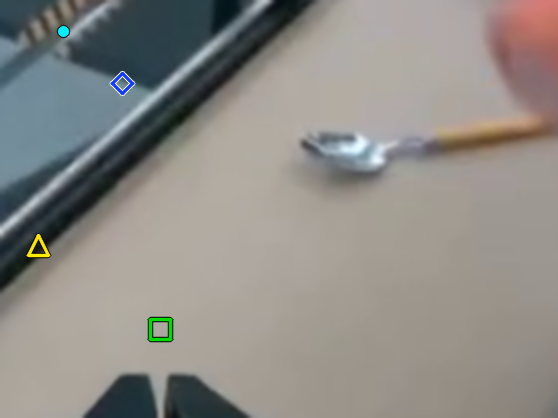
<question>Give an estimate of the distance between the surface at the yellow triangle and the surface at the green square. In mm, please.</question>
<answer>about 107 mm</answer>
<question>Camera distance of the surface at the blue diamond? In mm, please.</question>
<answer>about 2162 mm</answer>
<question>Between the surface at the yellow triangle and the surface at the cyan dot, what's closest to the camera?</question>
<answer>the surface at the yellow triangle</answer>
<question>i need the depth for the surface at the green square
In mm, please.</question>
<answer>about 468 mm</answer>
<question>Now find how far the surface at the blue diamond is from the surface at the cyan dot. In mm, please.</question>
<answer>about 342 mm</answer>
